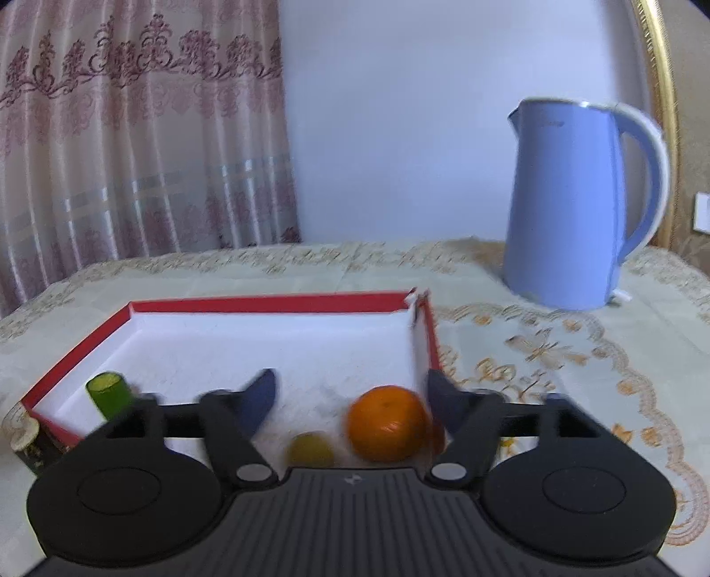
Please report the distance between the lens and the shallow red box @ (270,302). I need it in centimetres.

30.5 cm

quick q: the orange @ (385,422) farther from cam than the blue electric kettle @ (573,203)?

no

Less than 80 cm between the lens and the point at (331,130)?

no

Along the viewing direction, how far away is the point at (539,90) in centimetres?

66.2 cm

